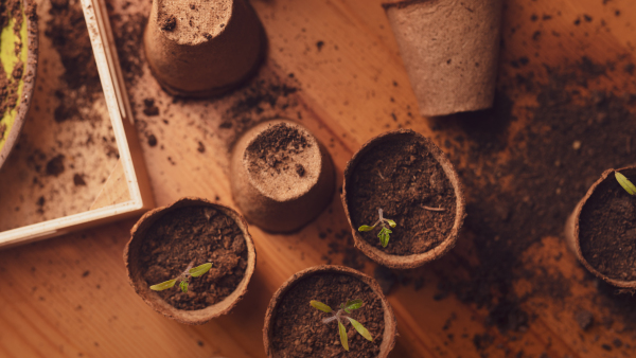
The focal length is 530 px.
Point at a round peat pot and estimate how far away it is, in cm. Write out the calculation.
Location: (403, 199)
Edges: (384, 133), (423, 264)
Apparent size = √((423 - 384)² + (264 - 133)²) = 137 px
True size ≈ 7.7 cm
Distance = focal length × true size / apparent size = 530 × 7.7 / 137 = 29.8 cm
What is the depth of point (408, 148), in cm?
29.8
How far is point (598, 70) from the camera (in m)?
0.336
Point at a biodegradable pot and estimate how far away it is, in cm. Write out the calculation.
Location: (449, 176)
Edges: (395, 130), (414, 266)
Apparent size = √((414 - 395)² + (266 - 130)²) = 137 px
True size ≈ 7.6 cm
Distance = focal length × true size / apparent size = 530 × 7.6 / 137 = 29.4 cm
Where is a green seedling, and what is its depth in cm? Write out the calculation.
Location: (343, 319)
Edges: (312, 300), (372, 340)
Apparent size = √((372 - 312)² + (340 - 300)²) = 72 px
True size ≈ 3.8 cm
Distance = focal length × true size / apparent size = 530 × 3.8 / 72 = 28.0 cm
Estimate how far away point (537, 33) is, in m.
0.337
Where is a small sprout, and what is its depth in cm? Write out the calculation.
Location: (183, 278)
Edges: (154, 290), (211, 265)
Apparent size = √((211 - 154)² + (290 - 265)²) = 62 px
True size ≈ 3.3 cm
Distance = focal length × true size / apparent size = 530 × 3.3 / 62 = 28.2 cm
